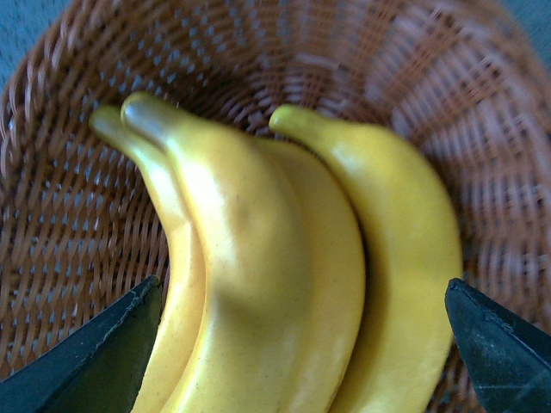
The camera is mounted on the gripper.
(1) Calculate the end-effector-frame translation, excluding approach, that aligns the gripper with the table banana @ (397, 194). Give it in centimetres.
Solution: 4.2 right / 0.5 up
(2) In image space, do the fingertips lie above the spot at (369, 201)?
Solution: no
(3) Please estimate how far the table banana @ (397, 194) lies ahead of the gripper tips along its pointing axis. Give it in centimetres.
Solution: 5.1
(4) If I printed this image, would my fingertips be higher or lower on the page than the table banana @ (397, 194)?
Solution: lower
